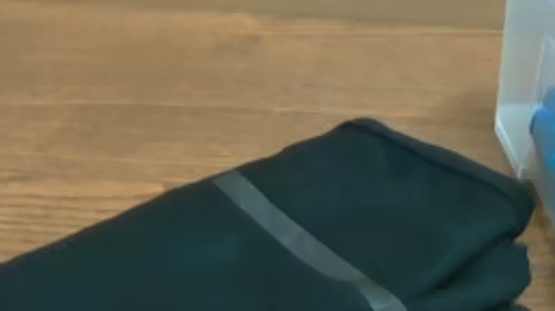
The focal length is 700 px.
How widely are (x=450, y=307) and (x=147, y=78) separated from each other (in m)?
0.309

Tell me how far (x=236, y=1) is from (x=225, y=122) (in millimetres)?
185

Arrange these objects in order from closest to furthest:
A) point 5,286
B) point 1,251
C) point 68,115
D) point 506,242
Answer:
point 5,286 < point 506,242 < point 1,251 < point 68,115

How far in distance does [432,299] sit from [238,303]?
0.077 meters

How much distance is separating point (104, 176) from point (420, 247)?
0.196 metres

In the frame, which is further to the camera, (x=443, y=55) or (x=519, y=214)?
(x=443, y=55)

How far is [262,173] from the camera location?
1.162ft

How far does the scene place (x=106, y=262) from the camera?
0.287 m

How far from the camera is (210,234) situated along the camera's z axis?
0.311 meters

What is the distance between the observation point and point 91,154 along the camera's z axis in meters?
0.434

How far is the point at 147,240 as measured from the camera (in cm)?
30.3

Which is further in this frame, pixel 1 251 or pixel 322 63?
pixel 322 63

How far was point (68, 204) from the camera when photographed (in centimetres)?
39.3

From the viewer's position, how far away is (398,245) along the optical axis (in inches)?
12.14

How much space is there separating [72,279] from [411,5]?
0.417m

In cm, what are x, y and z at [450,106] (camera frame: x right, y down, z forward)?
(12.3, -3.4, 48.6)

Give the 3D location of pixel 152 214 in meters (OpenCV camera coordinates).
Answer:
(-0.055, 0.026, 0.322)

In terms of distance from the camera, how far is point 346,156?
0.374 meters

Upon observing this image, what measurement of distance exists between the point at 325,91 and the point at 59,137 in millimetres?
179

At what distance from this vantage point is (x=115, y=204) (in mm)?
393

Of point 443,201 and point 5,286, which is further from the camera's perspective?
point 443,201

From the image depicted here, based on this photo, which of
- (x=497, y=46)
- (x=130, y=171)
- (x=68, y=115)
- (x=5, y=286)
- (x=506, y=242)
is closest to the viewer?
(x=5, y=286)

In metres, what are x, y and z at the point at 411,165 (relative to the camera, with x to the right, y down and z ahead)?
(0.071, 0.005, 0.366)
